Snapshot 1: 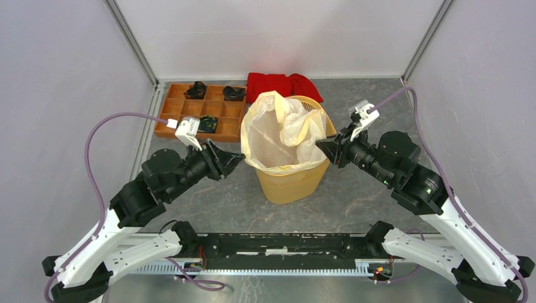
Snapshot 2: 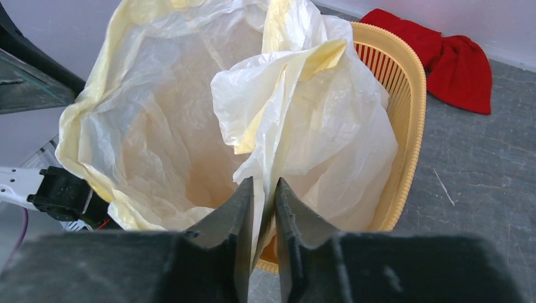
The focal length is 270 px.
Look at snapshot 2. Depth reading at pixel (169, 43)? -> approximately 242 millimetres
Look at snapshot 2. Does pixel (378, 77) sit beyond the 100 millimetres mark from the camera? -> yep
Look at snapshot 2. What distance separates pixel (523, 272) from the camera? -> approximately 384 millimetres
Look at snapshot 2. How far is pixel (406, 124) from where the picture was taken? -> approximately 231 millimetres
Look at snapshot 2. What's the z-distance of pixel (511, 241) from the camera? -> approximately 403 millimetres
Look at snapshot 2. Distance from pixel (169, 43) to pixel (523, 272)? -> approximately 541 millimetres
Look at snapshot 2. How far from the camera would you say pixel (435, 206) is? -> approximately 449 millimetres
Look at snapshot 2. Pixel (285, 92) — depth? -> approximately 138 millimetres
